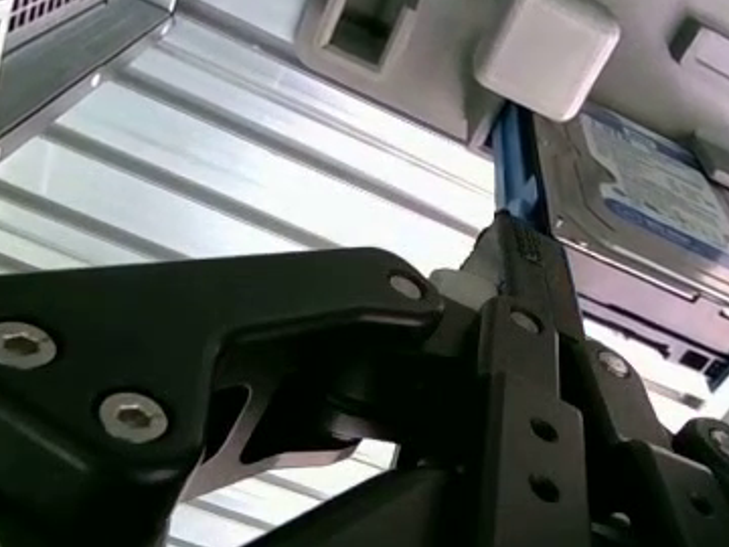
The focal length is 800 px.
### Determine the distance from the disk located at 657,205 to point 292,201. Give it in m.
0.182 m.

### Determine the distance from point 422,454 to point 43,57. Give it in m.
0.201 m.

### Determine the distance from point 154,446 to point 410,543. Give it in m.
0.026 m.

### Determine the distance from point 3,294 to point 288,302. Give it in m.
0.032 m.

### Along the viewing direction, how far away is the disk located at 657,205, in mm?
259 mm.

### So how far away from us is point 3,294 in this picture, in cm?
8.5 cm.

